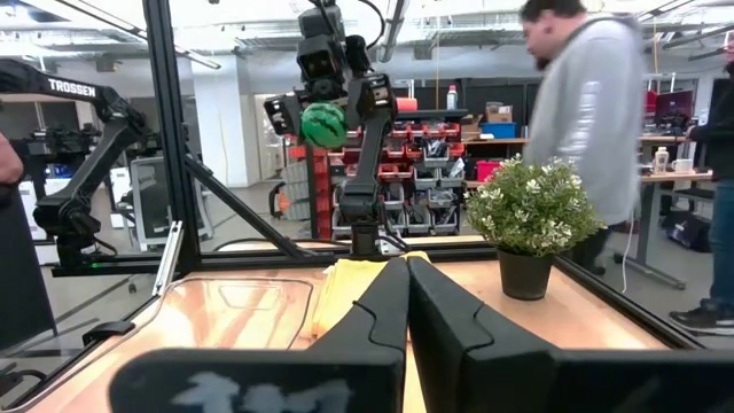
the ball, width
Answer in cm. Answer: 5.5
